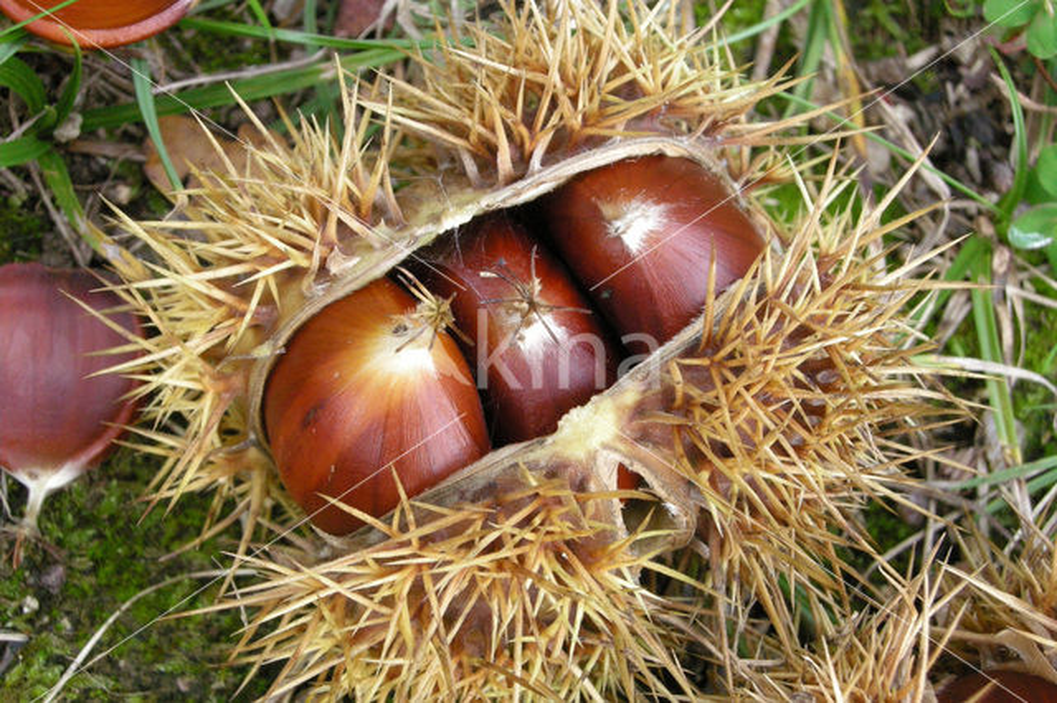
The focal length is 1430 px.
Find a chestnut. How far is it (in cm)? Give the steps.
Position in the image: (370, 405)
Endpoints: (314, 523), (423, 302)
Apparent size = √((423 - 314)² + (523 - 302)²) = 246 px
Physical size ≈ 2.8 cm
Depth = focal length × physical size / apparent size = 1430 × 2.8 / 246 = 16.3 cm
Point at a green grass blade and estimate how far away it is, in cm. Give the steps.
Position in the image: (236, 86)
Endpoints: (81, 126), (402, 53)
Apparent size = √((402 - 81)² + (126 - 53)²) = 329 px
Physical size ≈ 4.7 cm
Depth = focal length × physical size / apparent size = 1430 × 4.7 / 329 = 20.4 cm
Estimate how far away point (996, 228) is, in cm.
21.8
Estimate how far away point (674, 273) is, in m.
0.17
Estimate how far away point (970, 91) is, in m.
0.23
